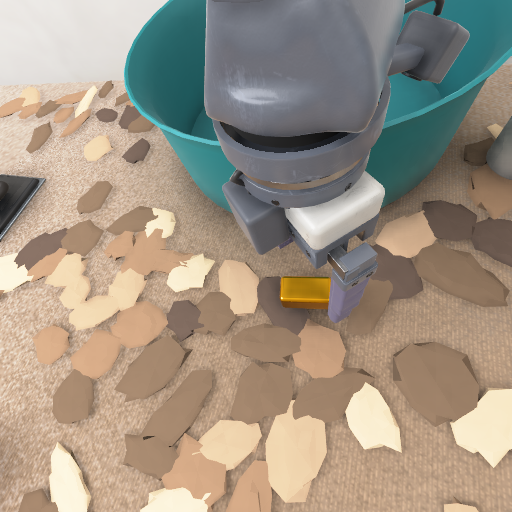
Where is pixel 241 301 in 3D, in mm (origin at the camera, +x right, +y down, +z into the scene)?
(-15, 47, 286)

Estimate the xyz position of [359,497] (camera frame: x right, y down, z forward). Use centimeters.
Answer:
(7.6, 17.7, 20.2)

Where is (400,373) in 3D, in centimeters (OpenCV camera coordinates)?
(12.1, 9.8, 23.0)

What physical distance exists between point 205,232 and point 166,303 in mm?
96

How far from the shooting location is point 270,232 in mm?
146

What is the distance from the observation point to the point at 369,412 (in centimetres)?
22.1

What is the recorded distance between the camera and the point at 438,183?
12.09 inches

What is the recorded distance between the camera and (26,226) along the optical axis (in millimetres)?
413

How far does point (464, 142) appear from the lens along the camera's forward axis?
1.067 ft

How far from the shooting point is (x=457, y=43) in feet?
0.413

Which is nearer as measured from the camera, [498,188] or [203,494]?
[203,494]

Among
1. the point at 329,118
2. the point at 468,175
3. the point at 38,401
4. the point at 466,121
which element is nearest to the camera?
the point at 329,118

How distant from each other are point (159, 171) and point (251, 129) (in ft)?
1.171

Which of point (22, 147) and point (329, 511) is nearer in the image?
point (329, 511)

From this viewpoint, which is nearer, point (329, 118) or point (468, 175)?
point (329, 118)

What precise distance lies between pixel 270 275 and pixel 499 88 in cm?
38.2

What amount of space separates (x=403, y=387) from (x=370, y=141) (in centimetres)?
21.1

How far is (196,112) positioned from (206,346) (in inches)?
13.76

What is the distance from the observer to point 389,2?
3.02 inches

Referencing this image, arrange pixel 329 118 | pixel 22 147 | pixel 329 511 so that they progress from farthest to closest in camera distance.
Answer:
pixel 22 147, pixel 329 511, pixel 329 118

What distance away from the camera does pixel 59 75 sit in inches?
42.58

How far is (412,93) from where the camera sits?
36.8 cm

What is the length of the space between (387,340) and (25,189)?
0.549 metres
